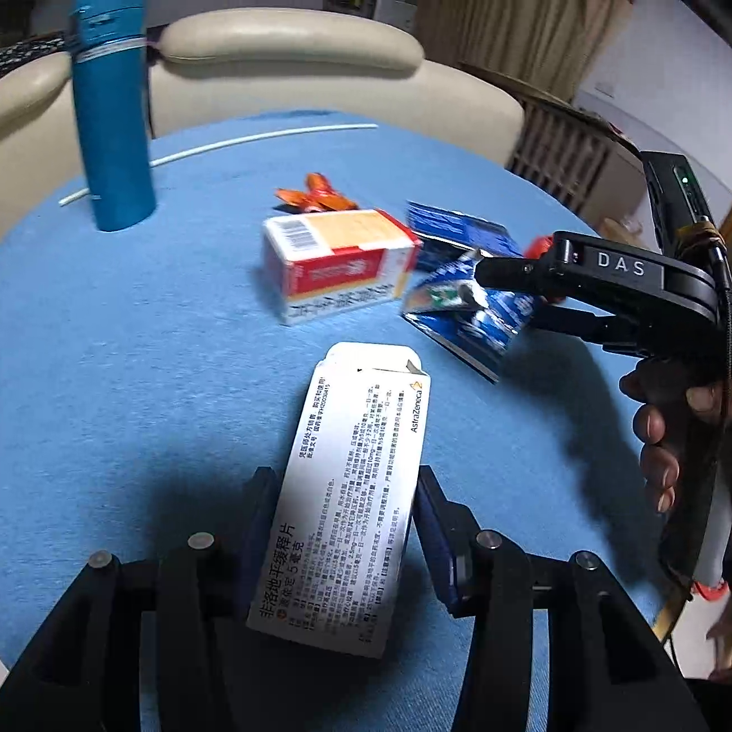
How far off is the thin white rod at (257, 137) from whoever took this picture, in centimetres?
Somewhere near 39.3 centimetres.
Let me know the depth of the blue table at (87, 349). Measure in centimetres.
16.3 centimetres or so.
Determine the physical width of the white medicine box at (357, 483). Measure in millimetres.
Something like 43 millimetres.
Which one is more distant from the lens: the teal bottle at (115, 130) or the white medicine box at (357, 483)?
The teal bottle, it's more distant.
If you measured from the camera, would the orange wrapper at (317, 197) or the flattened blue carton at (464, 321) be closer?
The closer one is the flattened blue carton.
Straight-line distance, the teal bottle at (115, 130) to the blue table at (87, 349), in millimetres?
About 185 millimetres apart.
